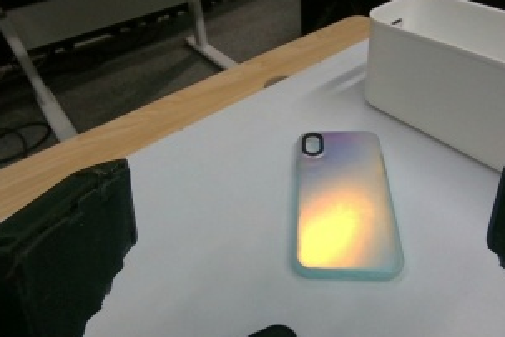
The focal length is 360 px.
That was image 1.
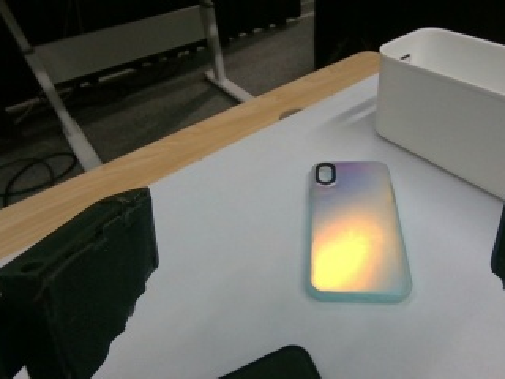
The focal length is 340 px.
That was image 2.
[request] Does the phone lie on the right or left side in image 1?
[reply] Right
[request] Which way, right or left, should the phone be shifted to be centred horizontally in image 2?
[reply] Left
